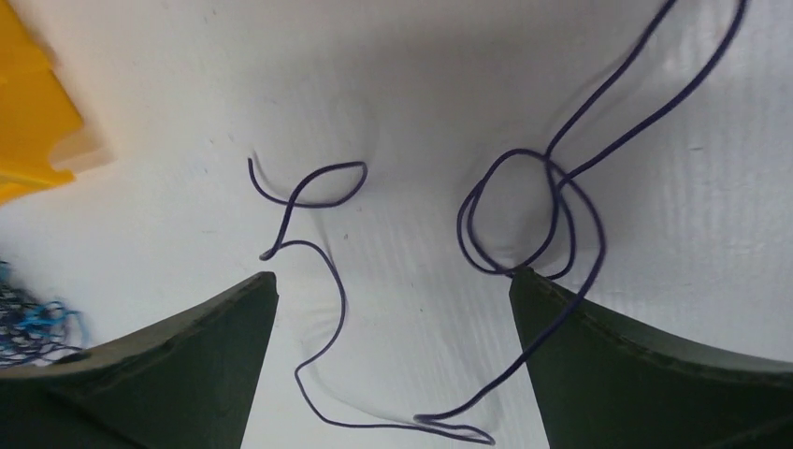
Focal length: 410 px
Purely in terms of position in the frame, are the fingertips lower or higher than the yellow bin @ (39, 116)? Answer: lower
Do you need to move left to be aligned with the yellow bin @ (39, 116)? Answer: yep
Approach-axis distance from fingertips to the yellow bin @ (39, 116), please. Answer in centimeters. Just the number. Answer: 8.2
